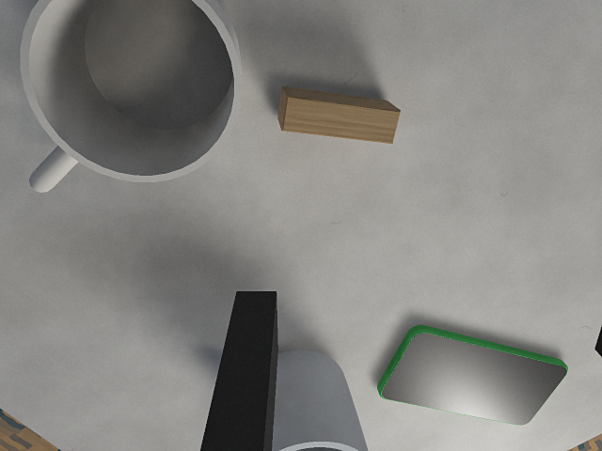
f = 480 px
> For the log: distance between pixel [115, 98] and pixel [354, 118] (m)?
0.124 meters.
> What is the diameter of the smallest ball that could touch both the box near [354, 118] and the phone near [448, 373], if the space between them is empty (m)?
0.149 meters.
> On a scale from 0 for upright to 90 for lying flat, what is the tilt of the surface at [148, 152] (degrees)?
0 degrees.
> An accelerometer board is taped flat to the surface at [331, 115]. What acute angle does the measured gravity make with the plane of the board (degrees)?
90 degrees.
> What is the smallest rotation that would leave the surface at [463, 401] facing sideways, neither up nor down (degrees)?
90 degrees.
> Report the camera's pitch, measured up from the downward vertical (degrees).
27 degrees.
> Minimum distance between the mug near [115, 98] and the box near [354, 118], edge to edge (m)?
0.024 meters.
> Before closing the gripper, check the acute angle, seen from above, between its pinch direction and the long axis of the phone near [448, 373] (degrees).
21 degrees.
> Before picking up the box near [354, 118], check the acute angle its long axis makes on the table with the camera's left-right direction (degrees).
9 degrees.
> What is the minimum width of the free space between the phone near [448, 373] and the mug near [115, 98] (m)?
0.203 meters.
